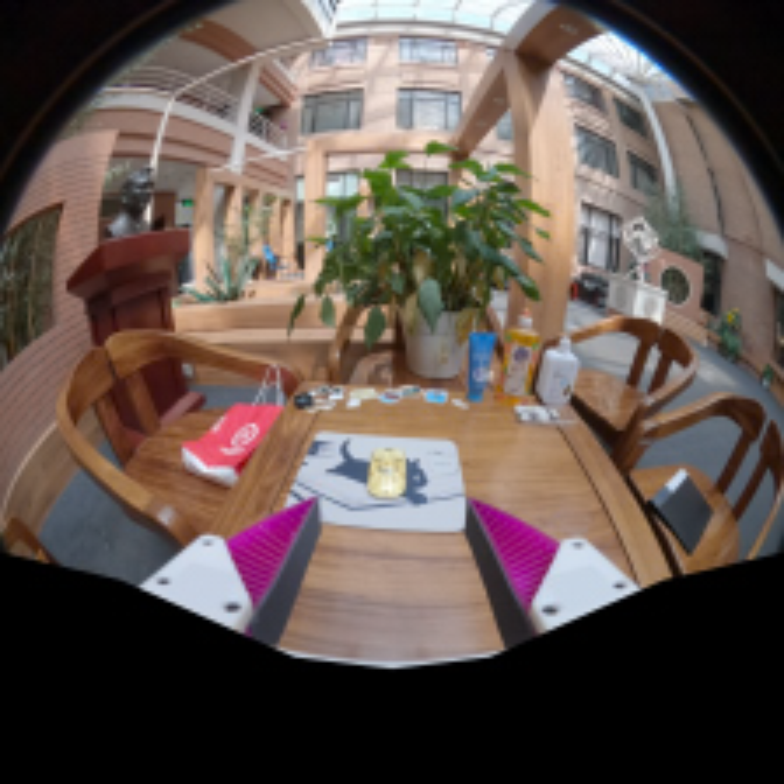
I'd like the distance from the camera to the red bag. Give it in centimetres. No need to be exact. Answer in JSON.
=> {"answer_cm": 65}
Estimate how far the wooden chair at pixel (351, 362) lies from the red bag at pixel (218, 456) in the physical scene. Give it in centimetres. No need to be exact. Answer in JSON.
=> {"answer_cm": 92}
